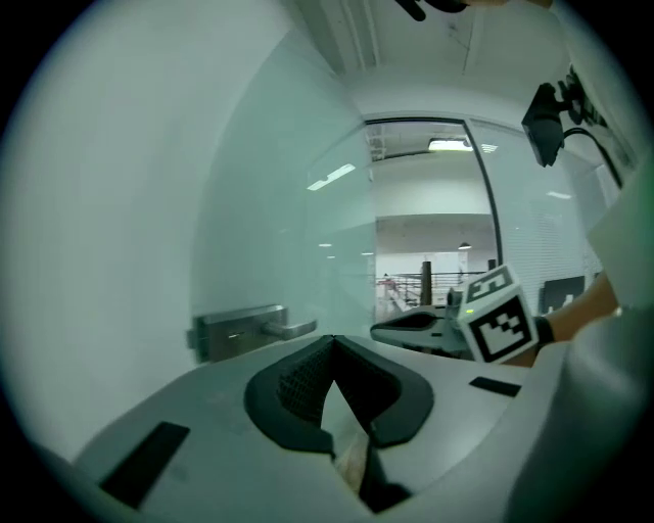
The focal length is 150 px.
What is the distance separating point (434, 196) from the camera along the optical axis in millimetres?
2595

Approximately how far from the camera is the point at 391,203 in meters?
2.901

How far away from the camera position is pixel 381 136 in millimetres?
2229

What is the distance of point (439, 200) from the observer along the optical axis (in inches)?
100.87

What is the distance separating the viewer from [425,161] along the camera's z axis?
2603mm

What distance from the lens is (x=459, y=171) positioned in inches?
90.33
